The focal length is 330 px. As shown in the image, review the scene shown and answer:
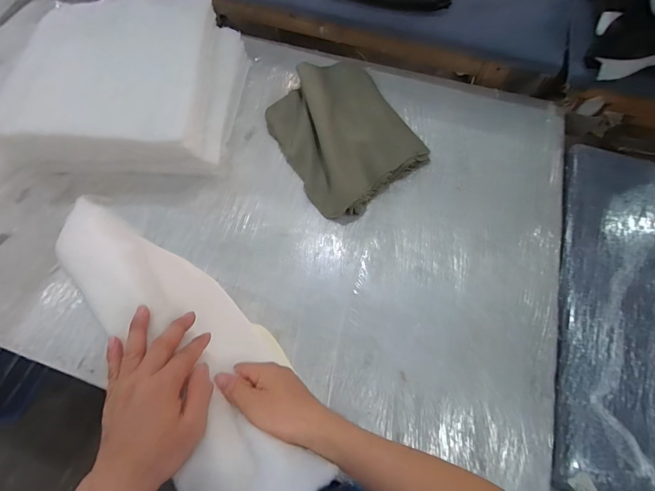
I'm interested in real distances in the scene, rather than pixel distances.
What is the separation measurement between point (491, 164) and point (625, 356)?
56.6 centimetres

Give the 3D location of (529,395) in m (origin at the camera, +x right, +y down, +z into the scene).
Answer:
(0.430, 0.319, 0.708)

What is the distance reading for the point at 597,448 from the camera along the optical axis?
65.4 centimetres

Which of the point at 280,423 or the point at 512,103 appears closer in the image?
the point at 280,423

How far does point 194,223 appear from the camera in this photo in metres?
0.89

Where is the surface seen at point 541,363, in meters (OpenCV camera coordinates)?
(0.473, 0.261, 0.737)

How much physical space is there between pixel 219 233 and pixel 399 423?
619 mm

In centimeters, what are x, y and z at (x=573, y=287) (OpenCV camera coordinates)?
(59.6, 10.1, 80.6)

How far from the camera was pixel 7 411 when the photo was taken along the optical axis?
1.21 meters

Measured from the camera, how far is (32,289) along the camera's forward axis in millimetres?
820

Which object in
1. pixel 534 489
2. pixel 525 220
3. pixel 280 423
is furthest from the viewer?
pixel 525 220

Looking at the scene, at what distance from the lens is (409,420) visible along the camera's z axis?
2.276 feet

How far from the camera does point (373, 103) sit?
3.433ft

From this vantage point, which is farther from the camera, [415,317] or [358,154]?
[358,154]

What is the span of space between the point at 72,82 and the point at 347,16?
0.84m

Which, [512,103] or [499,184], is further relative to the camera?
[512,103]

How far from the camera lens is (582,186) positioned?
0.93 m

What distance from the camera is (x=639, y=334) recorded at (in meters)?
0.75

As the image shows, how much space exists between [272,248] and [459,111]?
0.72 metres

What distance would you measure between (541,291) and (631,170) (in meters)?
0.49

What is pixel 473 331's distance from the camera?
0.77m

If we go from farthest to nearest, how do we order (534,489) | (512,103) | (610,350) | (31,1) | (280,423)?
(31,1), (512,103), (610,350), (534,489), (280,423)

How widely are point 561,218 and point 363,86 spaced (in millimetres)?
700
